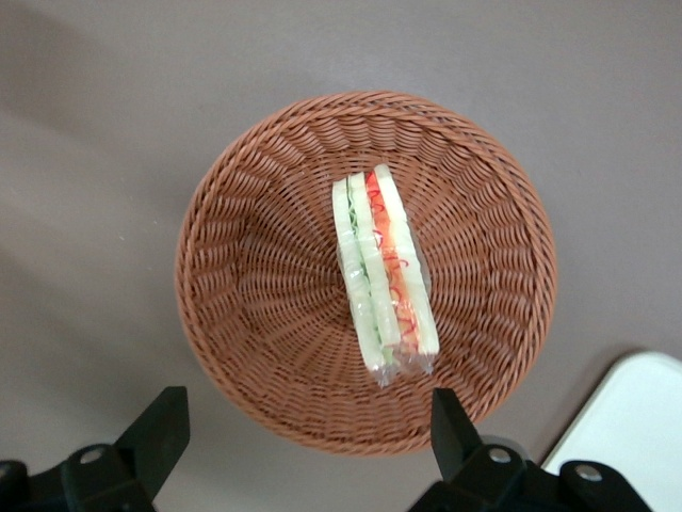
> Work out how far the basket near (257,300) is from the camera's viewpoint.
about 0.369 m
